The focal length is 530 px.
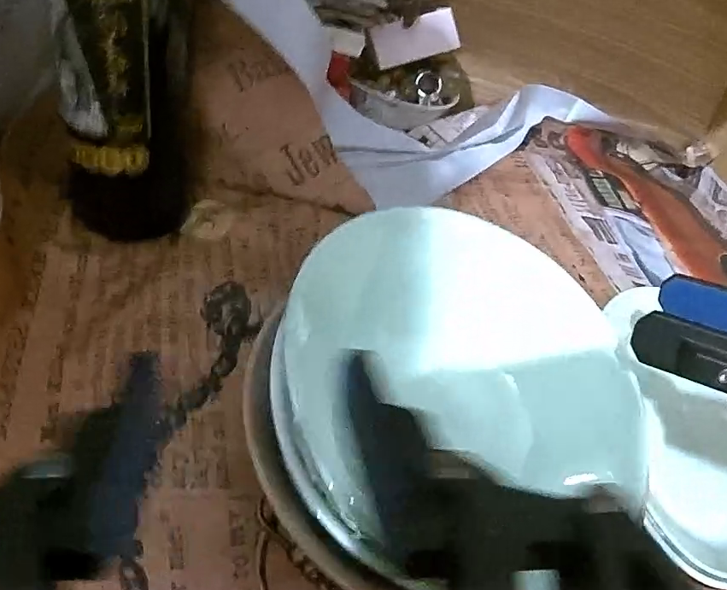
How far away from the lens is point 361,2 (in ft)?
0.973

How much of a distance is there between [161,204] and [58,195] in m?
0.065

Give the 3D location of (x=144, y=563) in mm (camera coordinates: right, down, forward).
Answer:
(-68, 94, 152)

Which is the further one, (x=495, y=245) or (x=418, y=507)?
(x=495, y=245)

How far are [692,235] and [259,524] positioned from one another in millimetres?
484

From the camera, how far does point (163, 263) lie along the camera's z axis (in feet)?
0.831

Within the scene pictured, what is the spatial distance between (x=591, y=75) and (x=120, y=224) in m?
0.491

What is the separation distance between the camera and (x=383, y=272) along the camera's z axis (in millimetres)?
175

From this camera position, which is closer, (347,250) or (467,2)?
(347,250)

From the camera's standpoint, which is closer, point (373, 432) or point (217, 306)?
point (373, 432)

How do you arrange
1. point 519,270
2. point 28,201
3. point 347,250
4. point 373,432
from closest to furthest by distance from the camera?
point 373,432 → point 347,250 → point 519,270 → point 28,201

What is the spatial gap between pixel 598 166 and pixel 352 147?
0.933 feet

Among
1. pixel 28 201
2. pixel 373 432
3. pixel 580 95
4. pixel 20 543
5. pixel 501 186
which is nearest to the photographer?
pixel 20 543

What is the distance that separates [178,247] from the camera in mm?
262

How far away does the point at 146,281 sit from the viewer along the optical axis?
24.3cm

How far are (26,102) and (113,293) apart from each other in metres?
0.128

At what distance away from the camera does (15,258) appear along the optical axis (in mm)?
212

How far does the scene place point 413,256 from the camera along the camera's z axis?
0.183 m

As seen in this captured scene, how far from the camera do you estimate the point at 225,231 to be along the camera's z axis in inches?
10.94

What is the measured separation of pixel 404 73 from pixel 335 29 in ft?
0.278

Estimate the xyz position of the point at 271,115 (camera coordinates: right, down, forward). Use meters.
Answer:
(-0.051, -0.102, 0.285)

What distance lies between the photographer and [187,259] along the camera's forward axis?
25.5cm

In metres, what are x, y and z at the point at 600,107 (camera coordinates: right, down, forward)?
(0.280, -0.198, 0.530)
